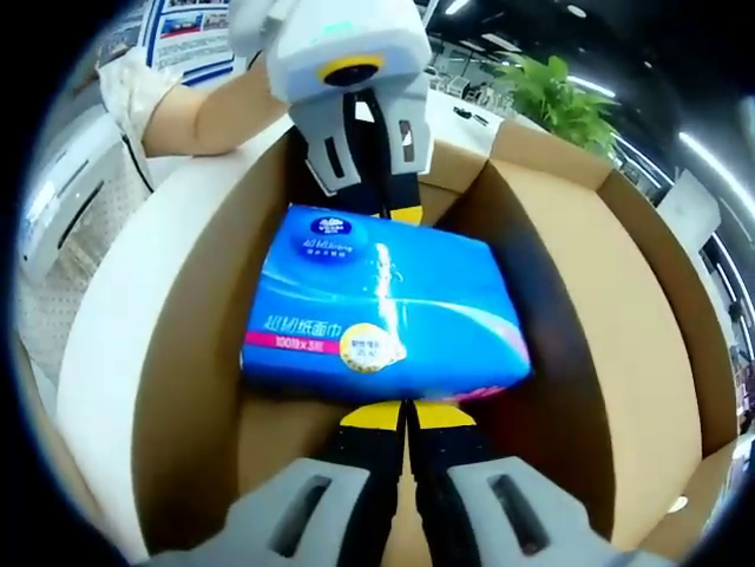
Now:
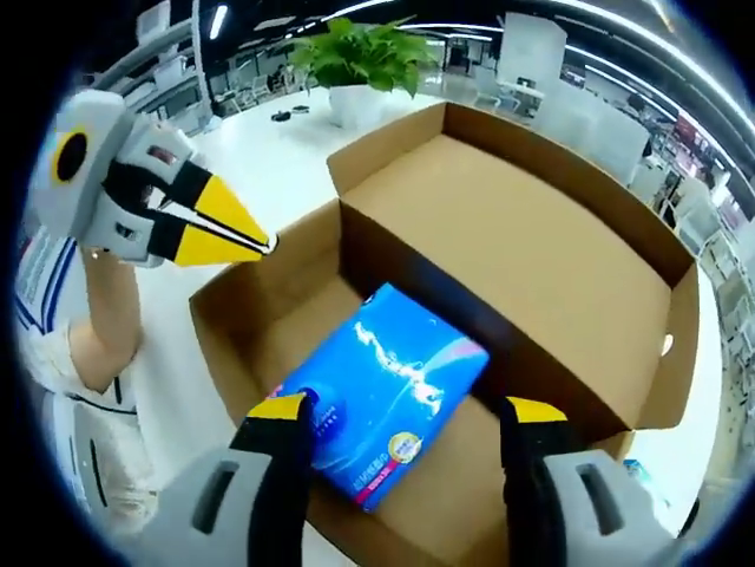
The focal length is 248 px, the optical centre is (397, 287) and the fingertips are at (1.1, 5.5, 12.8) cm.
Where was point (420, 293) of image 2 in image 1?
[505, 263]
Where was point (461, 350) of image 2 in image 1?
[510, 336]
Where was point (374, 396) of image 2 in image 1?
[402, 277]
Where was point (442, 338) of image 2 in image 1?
[499, 308]
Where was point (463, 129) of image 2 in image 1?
[615, 198]
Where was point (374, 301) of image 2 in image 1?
[462, 238]
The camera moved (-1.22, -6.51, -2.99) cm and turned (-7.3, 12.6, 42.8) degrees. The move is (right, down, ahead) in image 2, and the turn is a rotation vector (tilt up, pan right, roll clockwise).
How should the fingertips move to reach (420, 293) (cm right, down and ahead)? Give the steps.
In image 1: (505, 263)
Lens distortion: small
Without the rotation = (505, 263) rotated by (7.3, -12.6, -42.8) degrees = (398, 188)
Parallax in y = 188 − 293 = -105 px
Pixels from centre = 188 − 287 = -99 px
Depth = (focal length × move down − pixels from centre × move ahead) ÷ parallax = (248 × (-6.51) − (-99) × (-2.99)) ÷ (-105) = (-1614.48 − 296.01) ÷ (-105) = -1910.49 ÷ (-105) = 18.2 cm
Right of the camera = (x − centre x) × depth ÷ focal length = (420 − 397) × 18.2 ÷ 248 = 1.7 cm
Down from the camera = (y − centre y) × depth ÷ focal length = (293 − 287) × 18.2 ÷ 248 = 0.4 cm
From the fingertips = (right, down, depth) − fingertips = (1.7, 0.4, 18.2) − (1.1, 5.5, 12.8) = (0.6, -5.1, 5.4) cm
Would closing now pinch that exact spot? no
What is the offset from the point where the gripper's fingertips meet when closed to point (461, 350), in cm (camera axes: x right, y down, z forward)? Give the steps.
In image 1: (510, 336)
Lens distortion: small
Without the rotation = (510, 336) rotated by (7.3, -12.6, -42.8) degrees = (446, 240)
Parallax in y = 240 − 350 = -110 px
Pixels from centre = 240 − 287 = -47 px
Depth = (focal length × move down − pixels from centre × move ahead) ÷ parallax = (248 × (-6.51) − (-47) × (-2.99)) ÷ (-110) = (-1614.48 − 140.53) ÷ (-110) = -1755.01 ÷ (-110) = 16.0 cm
Right of the camera ≈ 4.3 cm
Down from the camera ≈ 4.2 cm
From the fingertips = (right, down, depth) − fingertips = (4.3, 4.2, 16.0) − (1.1, 5.5, 12.8) = (3.2, -1.3, 3.2) cm
Would closing now pinch that exact spot? no
